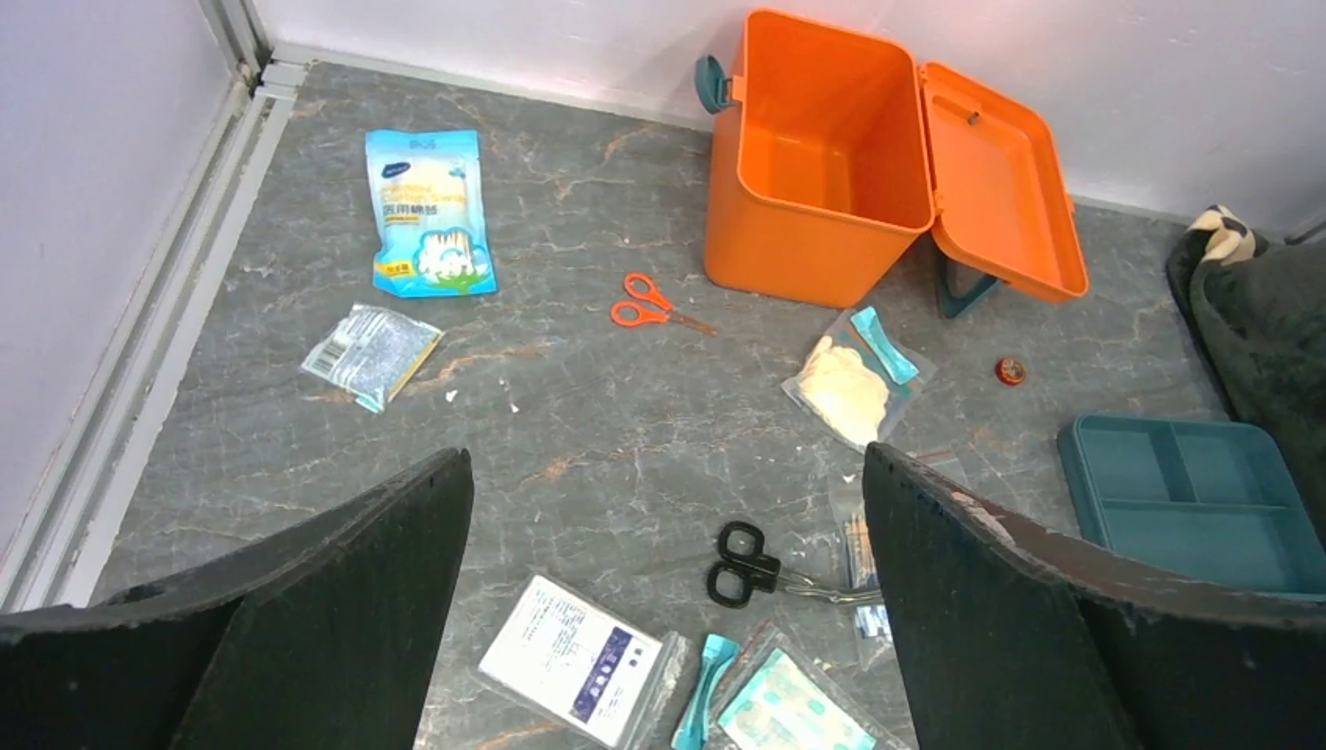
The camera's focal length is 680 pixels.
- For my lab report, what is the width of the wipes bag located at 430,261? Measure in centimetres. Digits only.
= 8.4
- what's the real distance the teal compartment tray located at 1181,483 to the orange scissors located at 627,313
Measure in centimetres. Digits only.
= 51.2
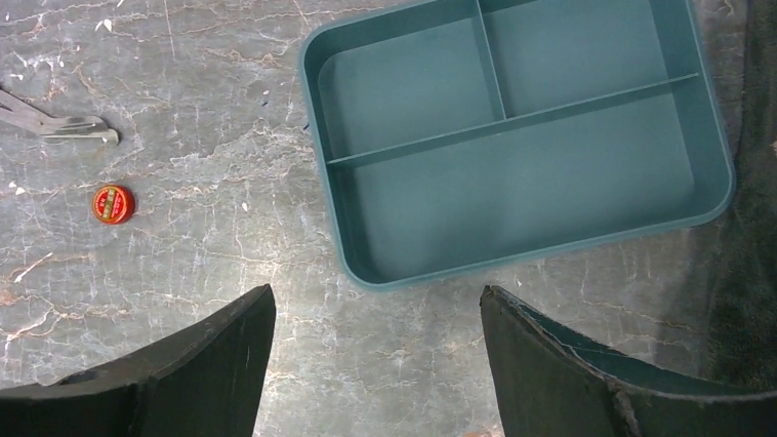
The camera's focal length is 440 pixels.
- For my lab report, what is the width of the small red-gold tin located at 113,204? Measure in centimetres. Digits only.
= 2.8
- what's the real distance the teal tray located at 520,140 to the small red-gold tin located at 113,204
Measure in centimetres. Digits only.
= 26.2
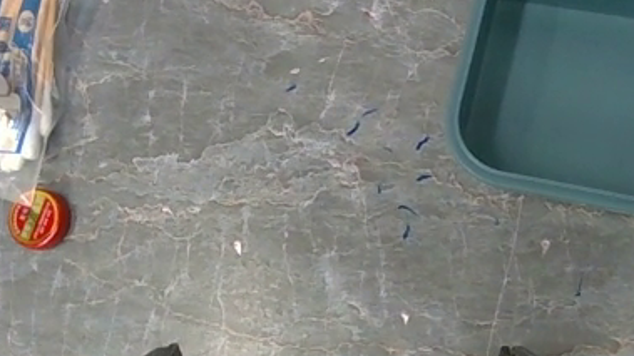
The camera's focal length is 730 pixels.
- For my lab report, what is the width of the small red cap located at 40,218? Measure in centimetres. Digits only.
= 2.7
